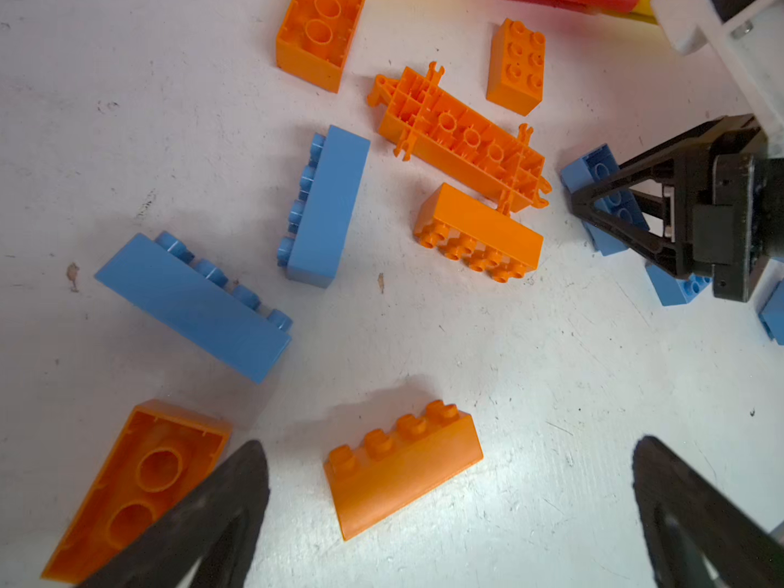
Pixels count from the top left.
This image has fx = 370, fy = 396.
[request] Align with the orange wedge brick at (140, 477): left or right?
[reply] left
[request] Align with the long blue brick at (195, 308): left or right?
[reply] left
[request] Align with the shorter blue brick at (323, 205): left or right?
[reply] left
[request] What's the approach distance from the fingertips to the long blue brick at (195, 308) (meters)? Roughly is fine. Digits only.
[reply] 0.05
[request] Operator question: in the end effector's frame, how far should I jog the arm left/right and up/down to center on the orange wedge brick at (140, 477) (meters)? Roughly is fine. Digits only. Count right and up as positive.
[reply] -0.10, -0.03
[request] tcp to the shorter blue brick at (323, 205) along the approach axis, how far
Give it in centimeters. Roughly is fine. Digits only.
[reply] 9
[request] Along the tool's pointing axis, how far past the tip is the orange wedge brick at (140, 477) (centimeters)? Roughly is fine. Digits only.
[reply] 2
